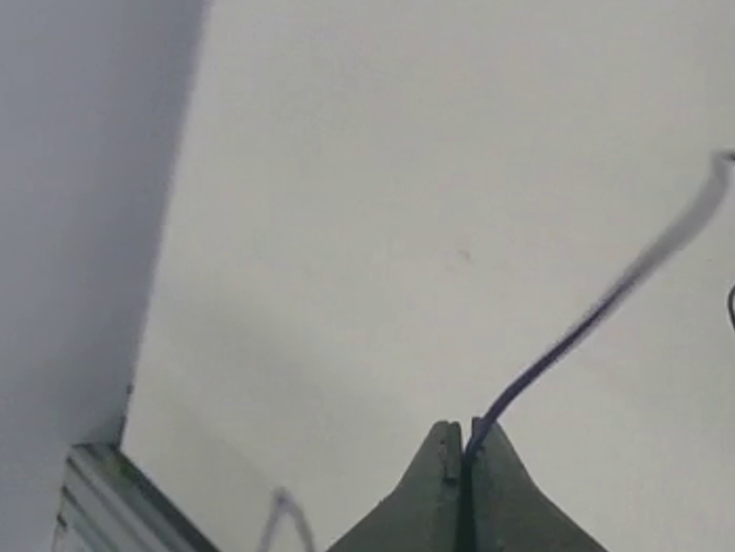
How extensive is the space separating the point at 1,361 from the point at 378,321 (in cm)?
36.8

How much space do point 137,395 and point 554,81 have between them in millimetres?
432

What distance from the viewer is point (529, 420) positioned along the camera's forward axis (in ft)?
1.297

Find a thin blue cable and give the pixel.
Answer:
[601, 310]

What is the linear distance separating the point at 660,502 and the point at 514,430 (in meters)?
0.083

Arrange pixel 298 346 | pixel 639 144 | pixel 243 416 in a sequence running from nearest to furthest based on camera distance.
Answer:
pixel 639 144 < pixel 298 346 < pixel 243 416

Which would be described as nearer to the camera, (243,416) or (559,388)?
(559,388)

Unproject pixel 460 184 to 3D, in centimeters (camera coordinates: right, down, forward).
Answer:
(4.9, -4.8, 43.4)

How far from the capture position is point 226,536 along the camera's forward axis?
1.908ft

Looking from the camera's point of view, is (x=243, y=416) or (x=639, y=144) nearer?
(x=639, y=144)

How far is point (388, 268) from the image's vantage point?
1.547ft

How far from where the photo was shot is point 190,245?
0.621m

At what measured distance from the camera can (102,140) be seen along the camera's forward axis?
2.227ft

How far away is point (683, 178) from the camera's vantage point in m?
0.343

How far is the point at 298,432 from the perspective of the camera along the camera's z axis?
0.526 meters

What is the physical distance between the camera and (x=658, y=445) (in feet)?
1.131

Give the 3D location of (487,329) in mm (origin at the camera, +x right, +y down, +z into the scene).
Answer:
(62, 28, 417)

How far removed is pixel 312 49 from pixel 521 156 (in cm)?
18.1
